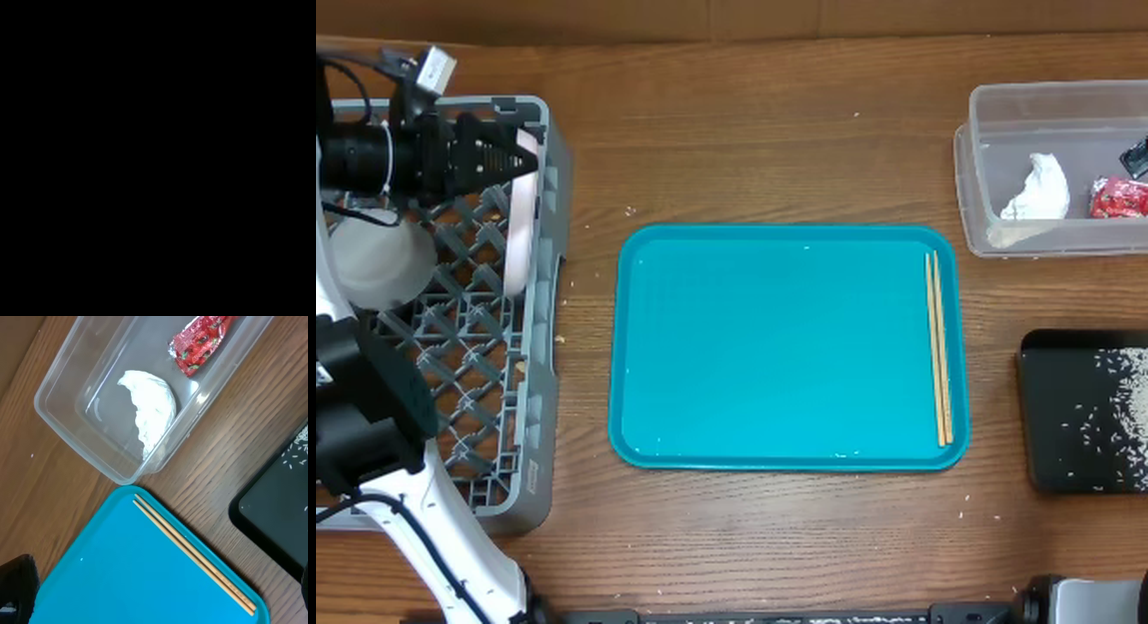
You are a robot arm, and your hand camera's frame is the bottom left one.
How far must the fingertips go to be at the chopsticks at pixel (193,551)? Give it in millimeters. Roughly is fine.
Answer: 333 mm.
